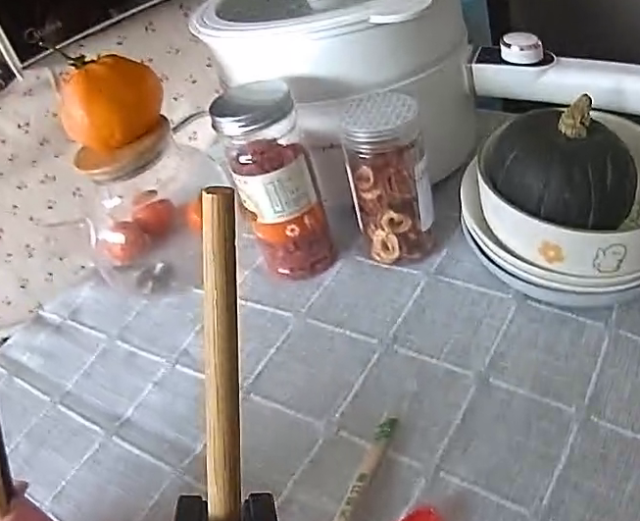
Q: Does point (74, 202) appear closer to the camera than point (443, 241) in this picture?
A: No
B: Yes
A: A
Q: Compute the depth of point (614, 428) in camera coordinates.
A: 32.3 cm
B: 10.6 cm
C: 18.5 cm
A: A
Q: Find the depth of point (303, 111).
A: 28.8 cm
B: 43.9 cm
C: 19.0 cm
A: B
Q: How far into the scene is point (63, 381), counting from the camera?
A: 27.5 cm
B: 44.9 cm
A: B
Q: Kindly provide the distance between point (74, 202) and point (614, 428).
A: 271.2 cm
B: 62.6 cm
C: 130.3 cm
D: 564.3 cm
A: B
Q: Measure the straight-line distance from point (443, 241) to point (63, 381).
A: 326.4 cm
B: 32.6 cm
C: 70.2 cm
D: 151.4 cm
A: B
